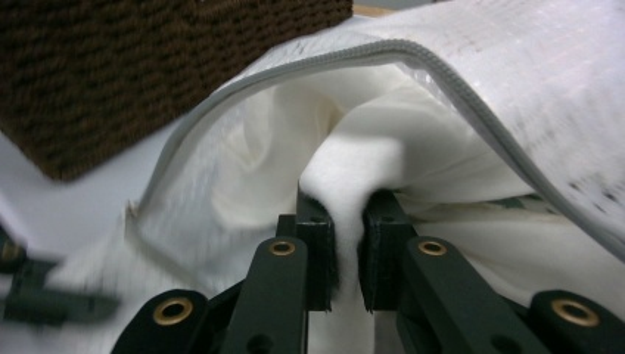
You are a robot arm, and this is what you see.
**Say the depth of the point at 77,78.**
approx. 20.5 cm

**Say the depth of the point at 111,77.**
approx. 21.9 cm

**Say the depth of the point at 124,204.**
approx. 20.4 cm

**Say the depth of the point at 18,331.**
approx. 14.9 cm

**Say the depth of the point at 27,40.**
approx. 18.0 cm

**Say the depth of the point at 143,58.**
approx. 23.1 cm

